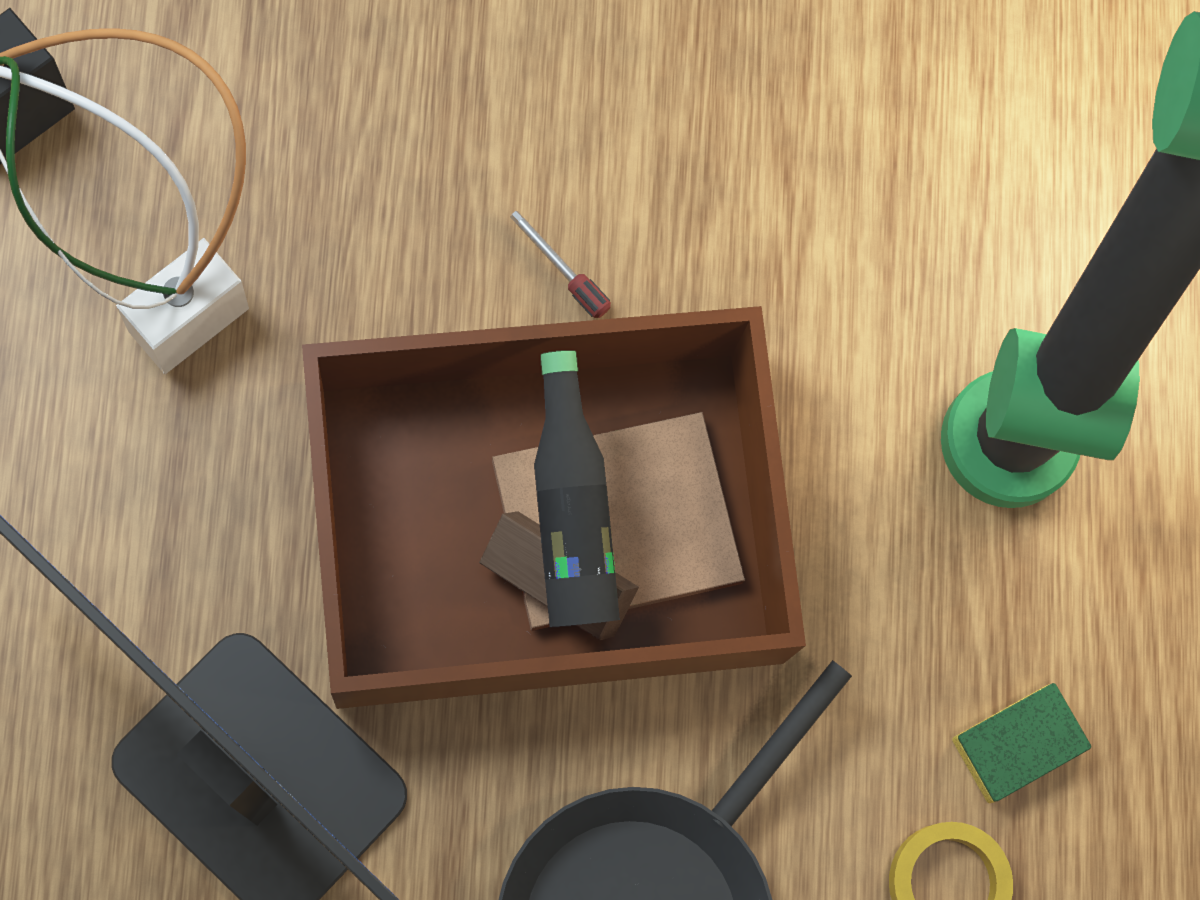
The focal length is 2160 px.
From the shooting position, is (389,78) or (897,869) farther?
(389,78)

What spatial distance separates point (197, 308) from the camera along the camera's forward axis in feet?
6.17

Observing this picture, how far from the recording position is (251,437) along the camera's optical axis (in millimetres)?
1947

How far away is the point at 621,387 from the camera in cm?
198.2

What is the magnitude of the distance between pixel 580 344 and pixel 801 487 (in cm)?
25.1

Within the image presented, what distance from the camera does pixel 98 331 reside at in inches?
77.10

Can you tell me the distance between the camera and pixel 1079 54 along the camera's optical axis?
2096 mm

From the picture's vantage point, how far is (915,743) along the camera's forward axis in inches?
76.06

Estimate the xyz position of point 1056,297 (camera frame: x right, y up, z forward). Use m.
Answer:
(0.431, 0.144, 2.038)

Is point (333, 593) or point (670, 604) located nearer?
point (333, 593)

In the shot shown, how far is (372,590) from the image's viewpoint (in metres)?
1.92

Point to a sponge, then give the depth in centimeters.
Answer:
[1021, 743], 191.1 centimeters

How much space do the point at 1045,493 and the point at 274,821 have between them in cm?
74.7

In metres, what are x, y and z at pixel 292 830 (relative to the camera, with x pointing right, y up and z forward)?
(-0.265, -0.328, 1.862)

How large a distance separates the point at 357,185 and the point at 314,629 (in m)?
0.42

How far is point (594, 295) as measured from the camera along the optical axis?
6.496ft

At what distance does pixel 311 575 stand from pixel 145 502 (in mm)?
162
